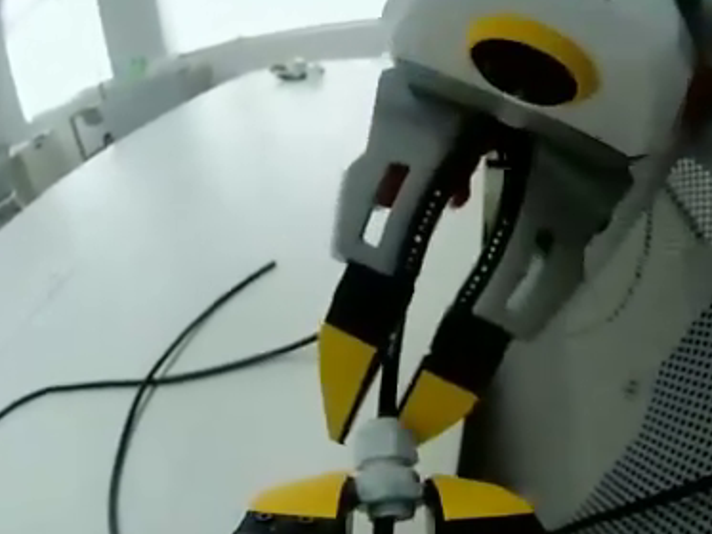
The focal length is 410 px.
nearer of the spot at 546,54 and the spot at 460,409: The spot at 546,54.
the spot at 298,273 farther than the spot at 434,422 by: 11.5 in.
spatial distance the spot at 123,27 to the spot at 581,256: 122.7 in.
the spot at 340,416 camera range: 5.4 in.
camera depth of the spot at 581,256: 4.3 in.
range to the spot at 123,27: 82.8 in.
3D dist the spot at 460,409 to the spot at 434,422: 0.4 in.
